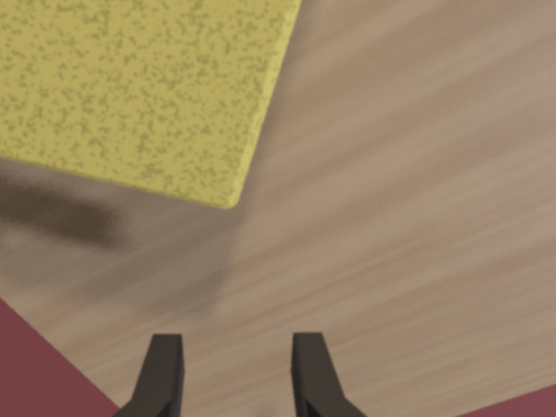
Input: Tell me the distance from the viewpoint to the sponge located at (113, 40). I need it in millimetres.
Output: 80
Input: Tell me the distance from the viewpoint to point (370, 25). I need it in millimetres.
Output: 106
Input: Tell me the distance from the viewpoint to point (393, 304). I need it in millimetres.
Output: 147
Input: Tell me the distance from the viewpoint to point (185, 284). I need it in millimetres.
Output: 139
Input: Tell me the distance from the viewpoint to point (29, 240). I need it in millimetres.
Output: 128
